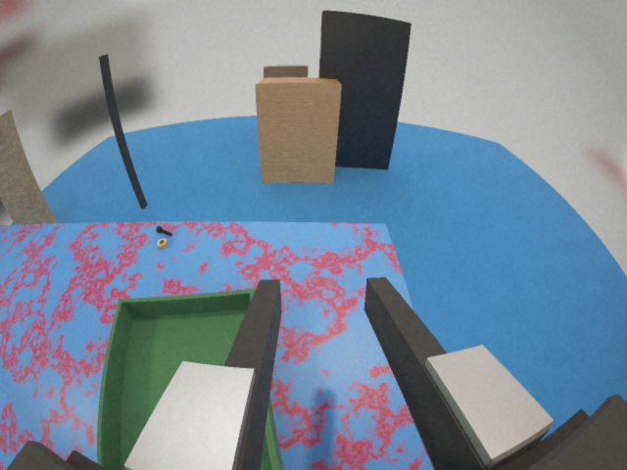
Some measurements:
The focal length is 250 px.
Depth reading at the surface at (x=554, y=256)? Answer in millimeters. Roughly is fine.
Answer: 1597 mm
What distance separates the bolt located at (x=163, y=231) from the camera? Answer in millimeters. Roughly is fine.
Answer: 287 mm
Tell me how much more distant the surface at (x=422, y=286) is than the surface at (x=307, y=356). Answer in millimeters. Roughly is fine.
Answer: 1200 mm
